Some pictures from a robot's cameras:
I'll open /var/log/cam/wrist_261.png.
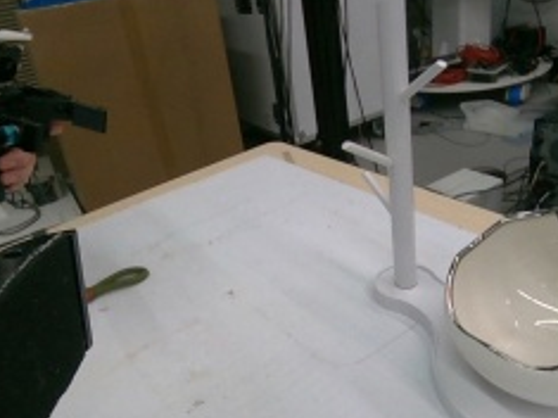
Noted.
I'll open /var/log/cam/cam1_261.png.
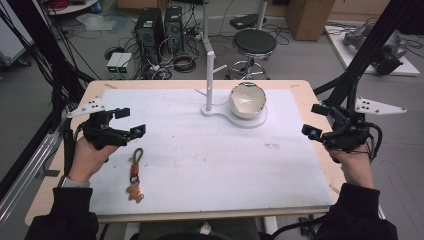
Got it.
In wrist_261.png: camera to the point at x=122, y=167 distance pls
209.1 centimeters
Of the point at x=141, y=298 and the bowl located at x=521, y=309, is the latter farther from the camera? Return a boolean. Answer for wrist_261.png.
False
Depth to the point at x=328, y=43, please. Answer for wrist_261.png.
133.3 centimeters
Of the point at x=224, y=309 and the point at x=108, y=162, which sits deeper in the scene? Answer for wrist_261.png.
The point at x=108, y=162
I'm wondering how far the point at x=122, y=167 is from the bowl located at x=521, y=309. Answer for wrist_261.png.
191.8 centimeters
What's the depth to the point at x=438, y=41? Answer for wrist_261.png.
337.7 centimeters
